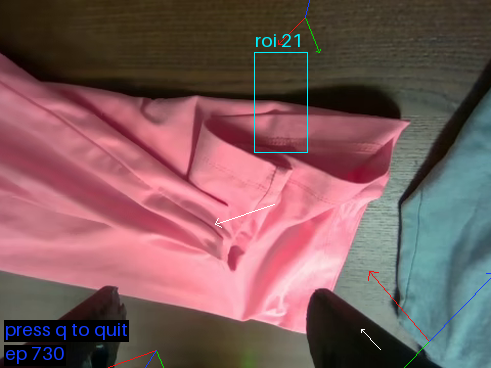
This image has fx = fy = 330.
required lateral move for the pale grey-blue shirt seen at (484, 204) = right
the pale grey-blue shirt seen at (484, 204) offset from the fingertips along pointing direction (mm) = 110
